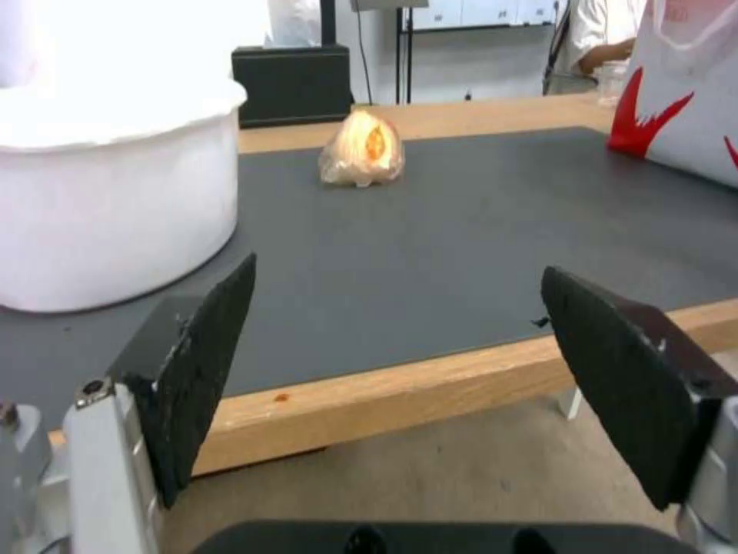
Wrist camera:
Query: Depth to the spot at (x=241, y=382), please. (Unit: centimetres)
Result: 22.6 cm
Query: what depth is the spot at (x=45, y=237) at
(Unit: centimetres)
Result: 24.6 cm
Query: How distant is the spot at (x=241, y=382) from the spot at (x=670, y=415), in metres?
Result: 0.206 m
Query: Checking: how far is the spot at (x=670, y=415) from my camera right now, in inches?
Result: 3.1 in
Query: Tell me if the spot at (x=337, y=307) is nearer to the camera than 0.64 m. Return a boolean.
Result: True
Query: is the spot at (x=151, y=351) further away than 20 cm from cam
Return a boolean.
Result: False
